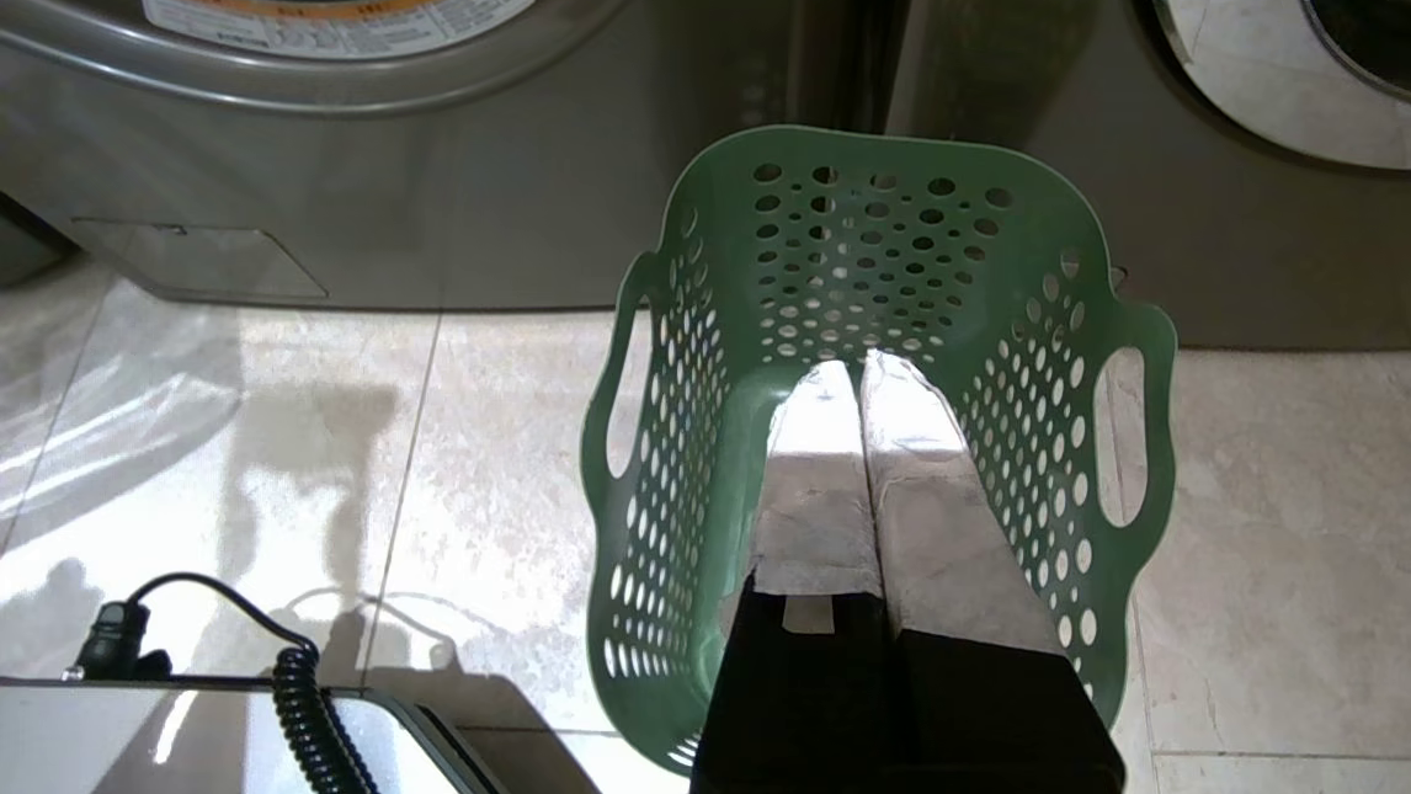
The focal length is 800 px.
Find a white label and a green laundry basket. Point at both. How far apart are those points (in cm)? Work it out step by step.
White label: pixel (419, 20), depth ≈ 49.7 cm
Green laundry basket: pixel (911, 248), depth ≈ 58.6 cm
Difference across the image ≈ 34.6 cm
Depth difference = 58.6 − 49.7 = 8.9 cm
Straight-line distance = √(difference across the image² + depth difference²) = √(34.6² + 8.9²) = 35.7 cm
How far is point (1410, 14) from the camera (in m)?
0.433
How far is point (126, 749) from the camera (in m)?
0.414
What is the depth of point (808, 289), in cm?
64.5
